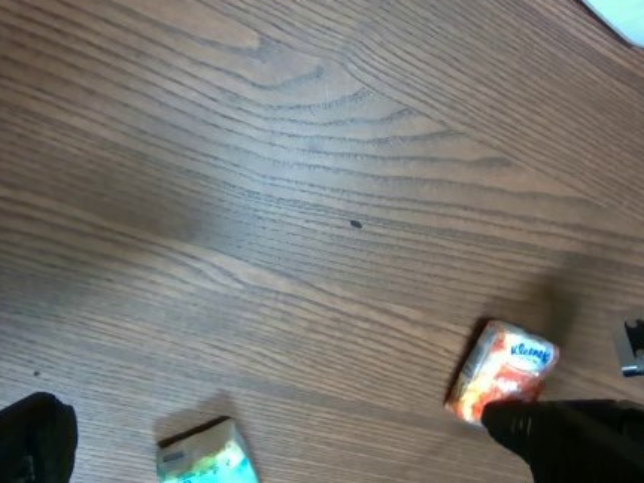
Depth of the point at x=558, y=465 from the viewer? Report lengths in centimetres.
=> It's 9 cm away.
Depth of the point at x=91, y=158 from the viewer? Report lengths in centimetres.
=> It's 25 cm away.
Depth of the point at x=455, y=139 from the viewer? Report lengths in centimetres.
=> It's 32 cm away.
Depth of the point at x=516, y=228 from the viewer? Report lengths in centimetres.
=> It's 35 cm away.
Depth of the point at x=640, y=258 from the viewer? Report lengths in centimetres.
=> It's 39 cm away.
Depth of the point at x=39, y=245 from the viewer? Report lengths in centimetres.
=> It's 25 cm away.
